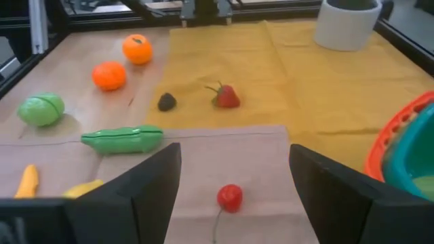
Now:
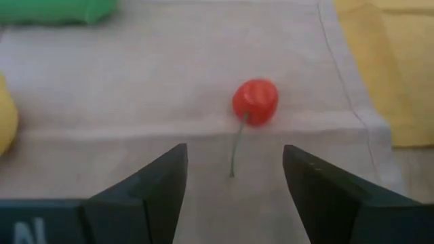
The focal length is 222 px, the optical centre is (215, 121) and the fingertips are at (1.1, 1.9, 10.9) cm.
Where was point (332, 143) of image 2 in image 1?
[278, 223]
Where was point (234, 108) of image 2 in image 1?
[218, 201]
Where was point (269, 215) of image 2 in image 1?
out of view
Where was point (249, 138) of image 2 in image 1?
[226, 218]
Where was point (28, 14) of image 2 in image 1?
[115, 149]
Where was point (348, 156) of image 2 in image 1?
[289, 232]
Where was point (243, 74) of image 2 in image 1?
[224, 179]
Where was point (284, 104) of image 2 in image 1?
[250, 198]
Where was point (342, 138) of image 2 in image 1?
[286, 220]
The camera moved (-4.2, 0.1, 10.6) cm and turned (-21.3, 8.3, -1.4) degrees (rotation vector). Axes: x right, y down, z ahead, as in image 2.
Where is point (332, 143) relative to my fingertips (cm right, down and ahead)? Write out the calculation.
Same point in image 1: (278, 223)
Lens distortion: small
Without the rotation = (278, 223) rotated by (21.3, -8.3, 1.4) degrees = (239, 133)
Parallax in x = 239 - 332 = -93 px
Pixels from centre = 239 - 215 = 24 px
Depth = (focal length * move right - pixels from centre * move ahead) / parallax = (222 * (-4.2) - 24 * 10.6) / (-93) = (-932.4 - 254.4) / (-93) = -1186.8 / (-93) = 12.8 cm
Right of the camera = (x - centre x) * depth / focal length = (332 - 215) * 12.8 / 222 = 6.7 cm
Down from the camera = (y - centre y) * depth / focal length = (143 - 121) * 12.8 / 222 = 1.3 cm
Offset = (right, down, depth) - fingertips = (6.7, 1.3, 12.8) - (1.1, 1.9, 10.9) = (5.6, -0.6, 1.9) cm
Between the fingers? no
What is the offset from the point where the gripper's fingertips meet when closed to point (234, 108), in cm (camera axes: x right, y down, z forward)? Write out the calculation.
Same point in image 1: (218, 201)
Lens distortion: small
Without the rotation = (218, 201) rotated by (21.3, -8.3, 1.4) degrees = (185, 115)
Parallax in x = 185 - 234 = -49 px
Pixels from centre = 185 - 215 = -30 px
Depth = (focal length * move right - pixels from centre * move ahead) / parallax = (222 * (-4.2) - (-30) * 10.6) / (-49) = (-932.4 - (-318)) / (-49) = -614.4 / (-49) = 12.5 cm
Right of the camera = (x - centre x) * depth / focal length = (234 - 215) * 12.5 / 222 = 1.1 cm
Down from the camera = (y - centre y) * depth / focal length = (108 - 121) * 12.5 / 222 = -0.7 cm
Offset = (right, down, depth) - fingertips = (1.1, -0.7, 12.5) - (1.1, 1.9, 10.9) = (0.0, -2.6, 1.6) cm
Between the fingers? no
